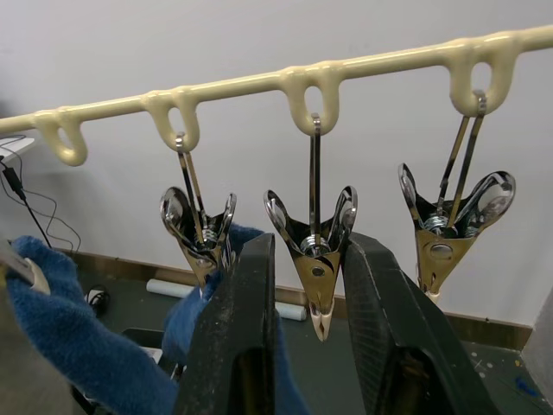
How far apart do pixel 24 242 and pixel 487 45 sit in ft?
0.728

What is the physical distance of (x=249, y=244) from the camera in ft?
0.294

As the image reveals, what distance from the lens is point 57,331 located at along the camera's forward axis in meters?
0.153

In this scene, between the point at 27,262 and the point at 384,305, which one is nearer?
the point at 384,305

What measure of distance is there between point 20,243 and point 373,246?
0.182 metres

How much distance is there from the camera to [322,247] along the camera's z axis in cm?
10.6

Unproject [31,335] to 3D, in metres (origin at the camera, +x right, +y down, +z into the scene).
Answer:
(-0.107, 0.057, 0.145)

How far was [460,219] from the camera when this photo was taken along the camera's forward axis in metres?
0.126

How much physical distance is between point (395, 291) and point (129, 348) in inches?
6.79

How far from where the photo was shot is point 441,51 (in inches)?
4.12

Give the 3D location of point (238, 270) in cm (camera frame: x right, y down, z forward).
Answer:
(-0.9, 1.5, 7.8)

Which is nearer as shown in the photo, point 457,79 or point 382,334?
point 382,334

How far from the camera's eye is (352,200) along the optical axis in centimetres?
10.6

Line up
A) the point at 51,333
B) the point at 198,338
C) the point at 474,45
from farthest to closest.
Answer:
the point at 51,333, the point at 474,45, the point at 198,338

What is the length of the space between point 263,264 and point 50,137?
105 millimetres

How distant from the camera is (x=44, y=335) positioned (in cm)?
14.8

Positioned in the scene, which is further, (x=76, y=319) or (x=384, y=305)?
(x=76, y=319)

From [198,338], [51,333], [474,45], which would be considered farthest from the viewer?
[51,333]

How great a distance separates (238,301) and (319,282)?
51 millimetres

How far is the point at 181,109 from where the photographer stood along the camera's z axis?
0.108m

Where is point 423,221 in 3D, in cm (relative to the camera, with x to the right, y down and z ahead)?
(5.7, 0.6, 13.1)

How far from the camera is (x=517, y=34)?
0.099 meters
